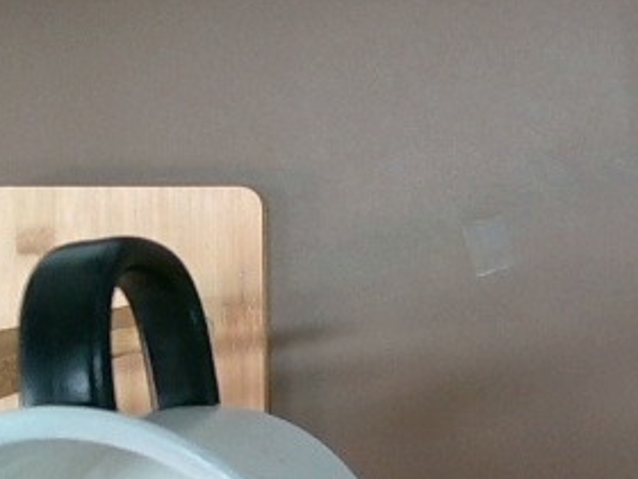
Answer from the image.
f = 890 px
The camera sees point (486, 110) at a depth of 49.0 cm.
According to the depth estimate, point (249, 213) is 49.6 cm from the camera.
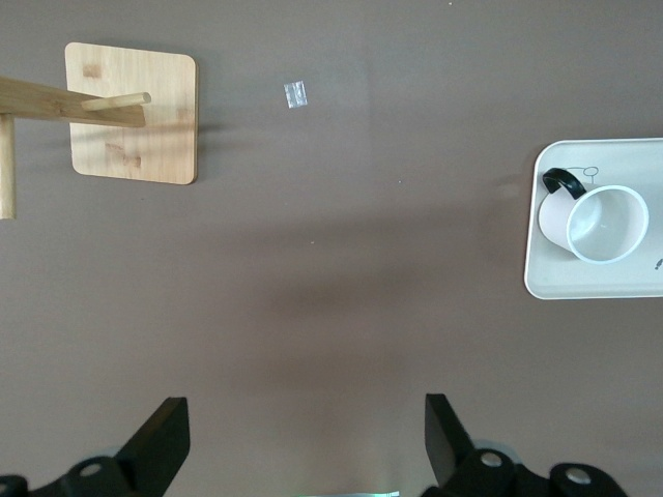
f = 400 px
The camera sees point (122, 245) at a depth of 56.2 cm.
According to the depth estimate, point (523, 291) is 57.5 cm from the camera.
